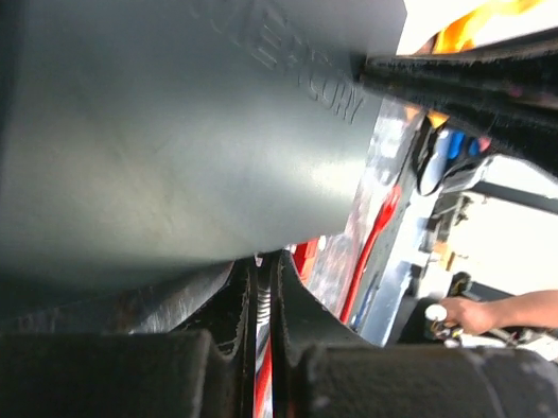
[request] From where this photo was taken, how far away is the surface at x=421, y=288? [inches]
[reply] 40.2
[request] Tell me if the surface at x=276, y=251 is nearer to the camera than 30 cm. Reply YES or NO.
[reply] YES
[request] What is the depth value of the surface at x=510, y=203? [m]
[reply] 4.280
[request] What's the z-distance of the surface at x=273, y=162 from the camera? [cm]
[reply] 10.3
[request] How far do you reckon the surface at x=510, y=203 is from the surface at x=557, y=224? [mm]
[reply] 450
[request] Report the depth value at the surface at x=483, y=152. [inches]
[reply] 35.2
